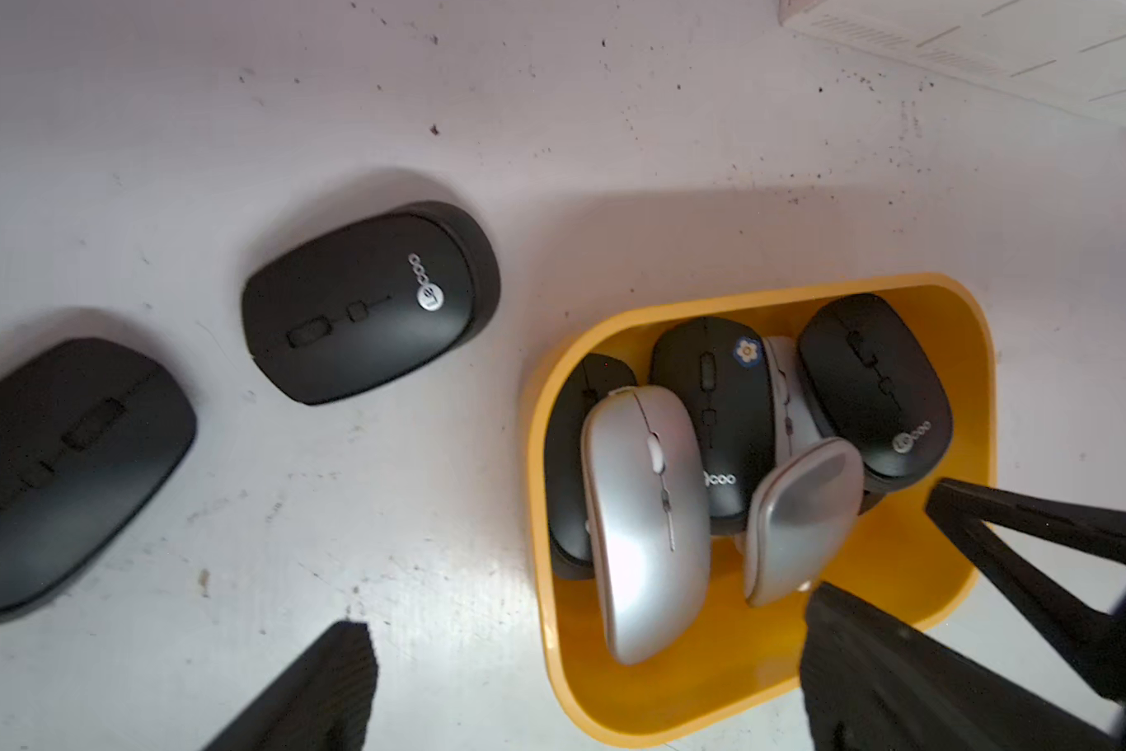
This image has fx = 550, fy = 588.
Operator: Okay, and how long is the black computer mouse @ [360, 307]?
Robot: 9.8 cm.
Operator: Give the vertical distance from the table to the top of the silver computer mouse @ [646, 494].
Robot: 6.1 cm.
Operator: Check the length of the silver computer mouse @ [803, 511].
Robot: 8.1 cm.
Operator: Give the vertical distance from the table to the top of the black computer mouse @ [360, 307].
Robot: 3.0 cm.
